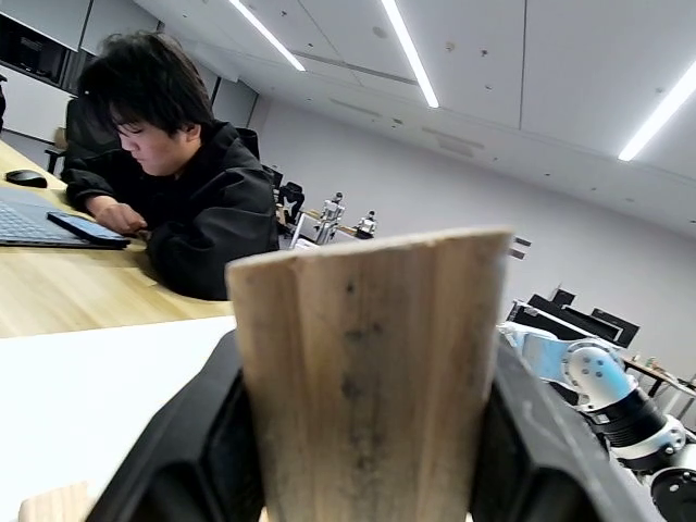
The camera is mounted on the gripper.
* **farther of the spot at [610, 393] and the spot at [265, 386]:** the spot at [610, 393]
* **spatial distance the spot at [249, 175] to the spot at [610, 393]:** 737mm
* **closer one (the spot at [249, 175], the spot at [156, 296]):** the spot at [156, 296]
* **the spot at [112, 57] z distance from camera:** 594mm
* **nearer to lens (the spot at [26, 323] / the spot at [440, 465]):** the spot at [440, 465]
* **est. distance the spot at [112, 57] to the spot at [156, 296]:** 445mm
